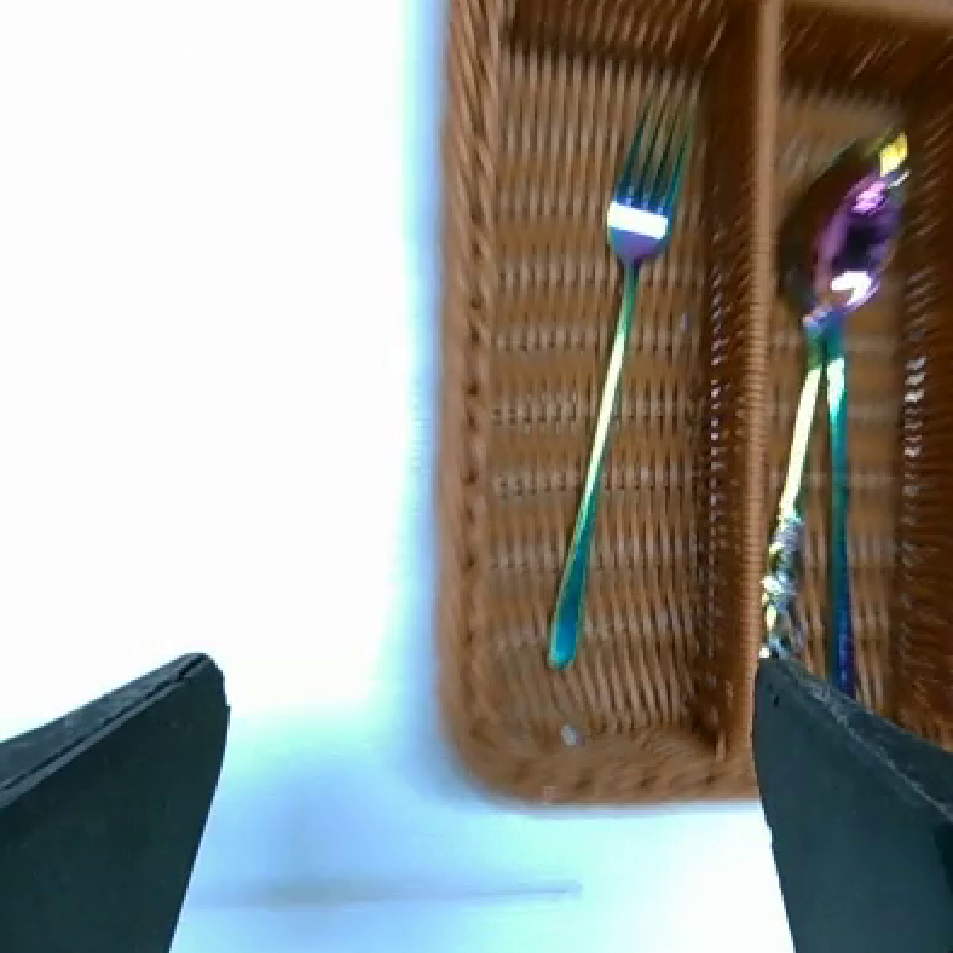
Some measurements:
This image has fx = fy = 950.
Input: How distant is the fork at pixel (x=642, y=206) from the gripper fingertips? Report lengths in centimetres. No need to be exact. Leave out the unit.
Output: 27
